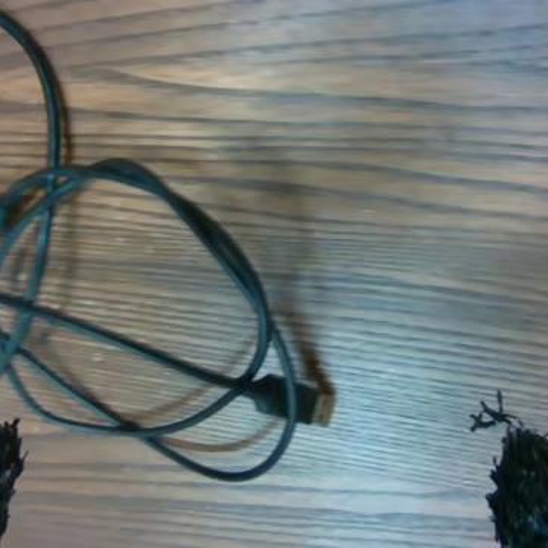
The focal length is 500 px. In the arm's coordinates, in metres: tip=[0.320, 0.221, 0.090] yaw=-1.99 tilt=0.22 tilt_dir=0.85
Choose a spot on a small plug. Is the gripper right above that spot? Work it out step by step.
Small plug: pixel (268, 393)
Where the gripper would land: (317, 275)
Offset right in the picture ≈ -0.018 m
Offset up in the picture ≈ -0.053 m
Picture right, in the arm's axes = (cos(yaw), sin(yaw)) = (cos(-1.99), sin(-1.99)) = (-0.407, -0.913)
Picture up, in the arm's axes = (-sin(yaw), cos(yaw)) = (0.913, -0.407)
Move = offset right × picture right + offset up × picture up = -0.018 × (-0.407, -0.913) + (-0.053) × (0.913, -0.407) = (-0.041, 0.038) m
New position = tip + move = (0.320, 0.221) + (-0.041, 0.038) = (0.279, 0.259) m
Length of the move = √((-0.041)² + 0.038²) = 0.056 m
Lined up (within 0.02 m)? 0.056 ≥ 0.02, so no
